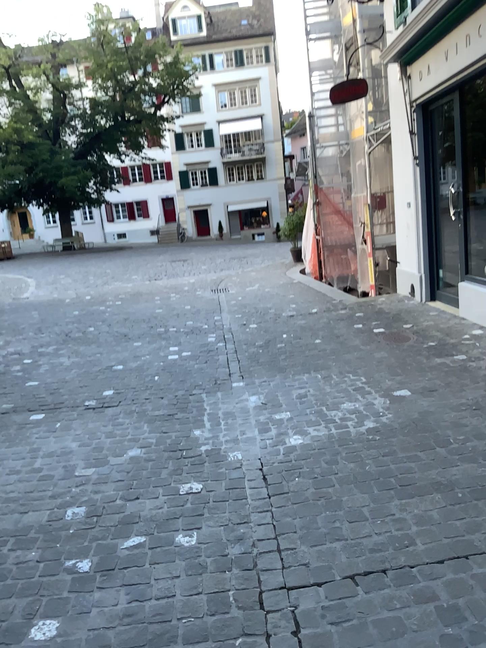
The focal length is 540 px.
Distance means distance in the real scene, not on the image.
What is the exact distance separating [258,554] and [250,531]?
0.55ft

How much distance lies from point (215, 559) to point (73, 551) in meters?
0.62

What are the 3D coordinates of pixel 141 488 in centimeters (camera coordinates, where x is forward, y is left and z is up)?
(276, 51, -88)

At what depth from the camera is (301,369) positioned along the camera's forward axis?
451 centimetres

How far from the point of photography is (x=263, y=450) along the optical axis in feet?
10.2

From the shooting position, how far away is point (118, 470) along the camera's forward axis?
2.99m

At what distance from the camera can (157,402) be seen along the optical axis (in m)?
4.06

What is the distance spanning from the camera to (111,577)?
6.86 ft

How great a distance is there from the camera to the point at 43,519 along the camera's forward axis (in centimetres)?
256

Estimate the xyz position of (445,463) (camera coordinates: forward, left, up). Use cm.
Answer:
(265, -100, -72)

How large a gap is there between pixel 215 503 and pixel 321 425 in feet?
3.35

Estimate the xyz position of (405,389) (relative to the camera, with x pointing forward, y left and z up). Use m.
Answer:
(3.70, -1.12, -0.50)

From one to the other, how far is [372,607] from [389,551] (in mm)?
315

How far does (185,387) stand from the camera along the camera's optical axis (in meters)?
4.37

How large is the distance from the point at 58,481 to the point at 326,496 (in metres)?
1.46

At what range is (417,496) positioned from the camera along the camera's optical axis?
2400mm

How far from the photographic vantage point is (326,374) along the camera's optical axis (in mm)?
4293
